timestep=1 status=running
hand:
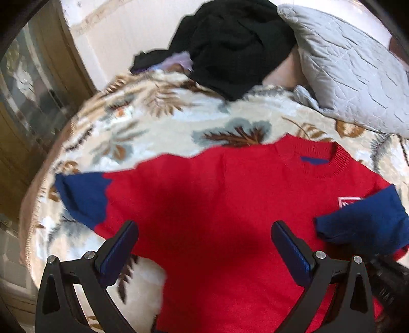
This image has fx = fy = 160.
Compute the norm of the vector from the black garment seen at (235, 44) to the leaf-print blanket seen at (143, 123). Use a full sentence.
The 3D distance between the black garment seen at (235, 44) and the leaf-print blanket seen at (143, 123) comes to 31.6 centimetres.

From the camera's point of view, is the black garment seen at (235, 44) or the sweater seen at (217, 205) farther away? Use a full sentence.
Of the sweater seen at (217, 205) and the black garment seen at (235, 44), the camera is farther from the black garment.

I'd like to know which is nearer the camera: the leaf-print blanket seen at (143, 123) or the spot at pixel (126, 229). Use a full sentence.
Of the spot at pixel (126, 229) and the leaf-print blanket seen at (143, 123), the one nearer the lens is the spot at pixel (126, 229).

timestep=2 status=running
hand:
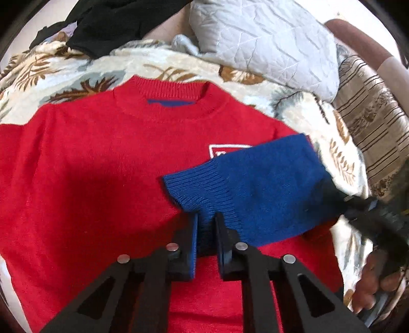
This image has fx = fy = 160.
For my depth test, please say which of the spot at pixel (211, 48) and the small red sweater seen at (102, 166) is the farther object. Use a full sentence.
Of the pair the spot at pixel (211, 48) and the small red sweater seen at (102, 166), the one farther out is the spot at pixel (211, 48).

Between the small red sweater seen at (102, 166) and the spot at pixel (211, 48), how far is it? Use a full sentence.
A straight line from the spot at pixel (211, 48) to the small red sweater seen at (102, 166) would be 27.4 centimetres long.

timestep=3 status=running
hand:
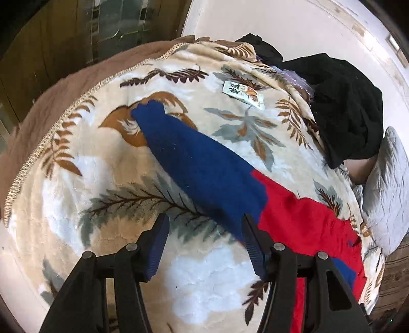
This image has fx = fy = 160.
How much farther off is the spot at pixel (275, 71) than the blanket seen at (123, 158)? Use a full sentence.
The extra depth of the spot at pixel (275, 71) over the blanket seen at (123, 158) is 21.7 centimetres.

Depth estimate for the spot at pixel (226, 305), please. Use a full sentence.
Measured from the camera, the spot at pixel (226, 305) is 13.5 centimetres away.

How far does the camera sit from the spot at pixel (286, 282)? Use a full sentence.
In camera coordinates, the spot at pixel (286, 282) has a depth of 4.8 centimetres.

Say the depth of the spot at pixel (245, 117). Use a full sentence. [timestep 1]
The distance from the camera to the spot at pixel (245, 117) comes out to 29.8 centimetres.

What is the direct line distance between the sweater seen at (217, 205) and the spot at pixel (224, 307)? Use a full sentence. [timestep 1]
The 3D distance between the sweater seen at (217, 205) and the spot at pixel (224, 307) comes to 12.3 centimetres.

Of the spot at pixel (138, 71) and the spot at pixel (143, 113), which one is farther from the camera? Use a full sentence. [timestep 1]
Of the spot at pixel (143, 113) and the spot at pixel (138, 71), the one sitting further away is the spot at pixel (138, 71).

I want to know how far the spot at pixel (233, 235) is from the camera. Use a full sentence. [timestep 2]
Along the camera's viewing axis, the spot at pixel (233, 235) is 9.0 centimetres out.

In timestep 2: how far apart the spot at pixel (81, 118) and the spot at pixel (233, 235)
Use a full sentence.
Between the spot at pixel (81, 118) and the spot at pixel (233, 235), the distance is 18.2 centimetres.

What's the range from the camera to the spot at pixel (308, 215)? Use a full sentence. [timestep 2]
The distance from the camera to the spot at pixel (308, 215) is 13.0 centimetres.

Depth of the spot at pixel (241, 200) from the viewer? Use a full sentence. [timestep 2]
Relative to the camera, the spot at pixel (241, 200) sits at a depth of 13.7 centimetres.

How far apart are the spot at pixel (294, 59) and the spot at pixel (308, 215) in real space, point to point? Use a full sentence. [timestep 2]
The spot at pixel (294, 59) and the spot at pixel (308, 215) sit about 36.7 centimetres from each other.

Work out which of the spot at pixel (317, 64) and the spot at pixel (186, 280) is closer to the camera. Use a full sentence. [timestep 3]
Of the spot at pixel (186, 280) and the spot at pixel (317, 64), the one nearer the lens is the spot at pixel (186, 280).

